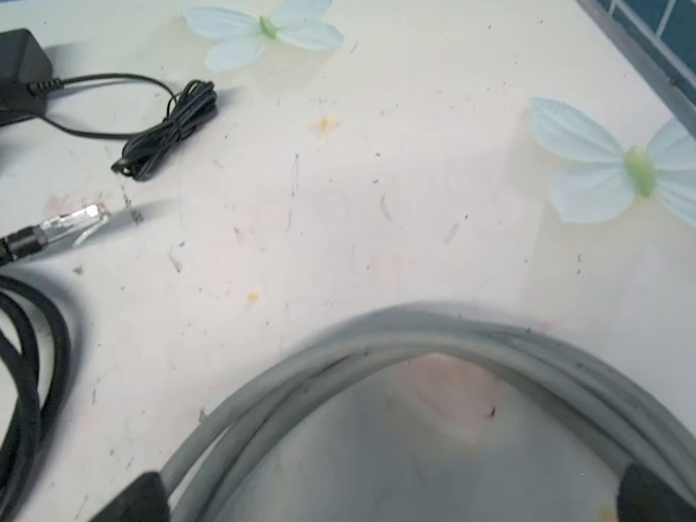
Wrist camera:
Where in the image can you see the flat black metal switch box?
I can't find the flat black metal switch box in this picture.
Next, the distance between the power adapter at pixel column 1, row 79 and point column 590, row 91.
My estimate is 32.1 centimetres.
